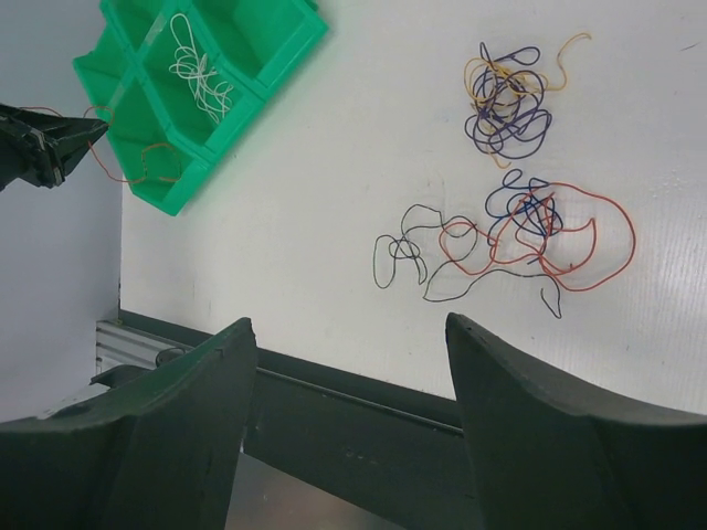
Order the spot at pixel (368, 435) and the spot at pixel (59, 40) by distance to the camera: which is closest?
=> the spot at pixel (368, 435)
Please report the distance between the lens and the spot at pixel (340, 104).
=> 53 centimetres
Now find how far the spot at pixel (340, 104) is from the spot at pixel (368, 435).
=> 41 centimetres
